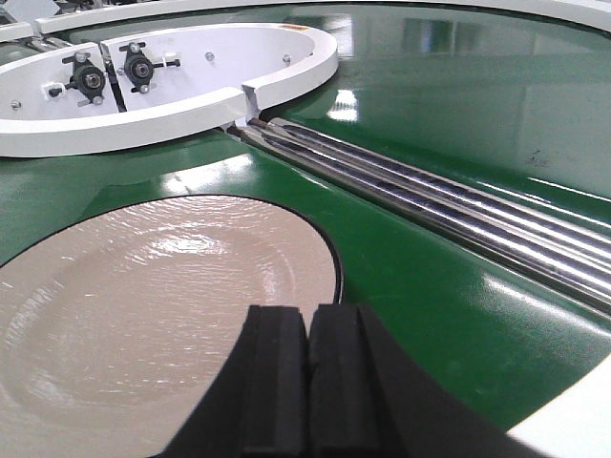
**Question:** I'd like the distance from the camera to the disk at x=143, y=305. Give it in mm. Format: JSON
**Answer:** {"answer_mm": 302}

